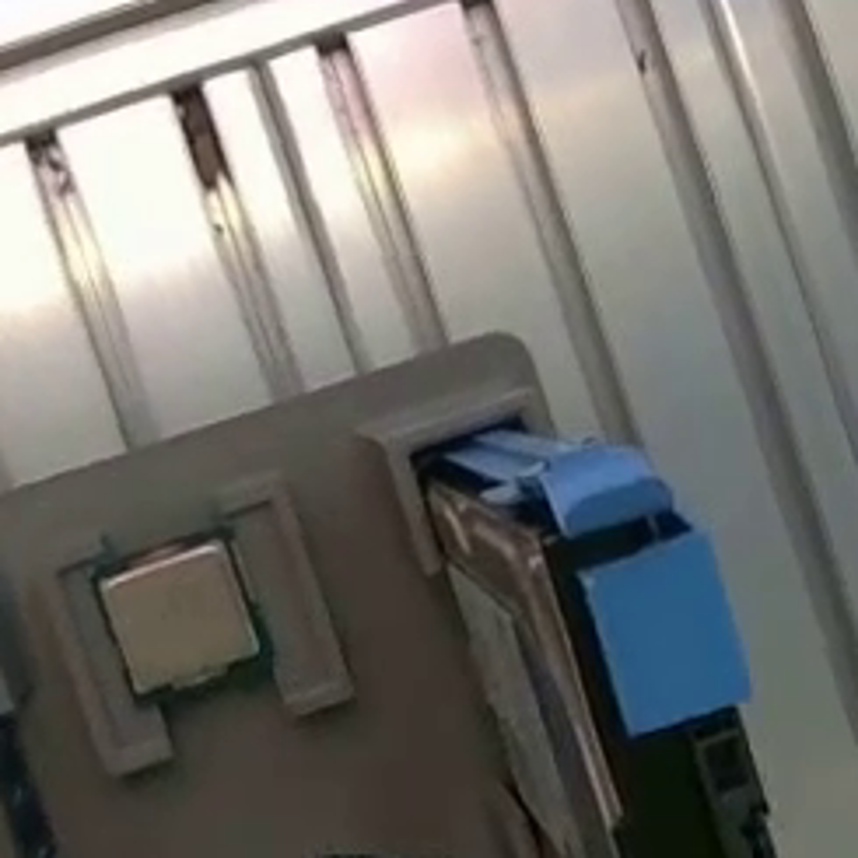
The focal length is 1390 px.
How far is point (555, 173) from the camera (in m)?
0.365
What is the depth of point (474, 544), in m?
0.270
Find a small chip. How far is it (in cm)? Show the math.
Location: (180, 621)
Edges: (157, 552), (200, 681)
Size in the image = sqrt((200 - 157)^2 + (681 - 552)^2) = 136 px
Real size: about 3.4 cm
Depth = focal length * real size / size in the image = 1390 * 3.4 / 136 = 34.8 cm
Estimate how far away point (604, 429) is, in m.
0.369
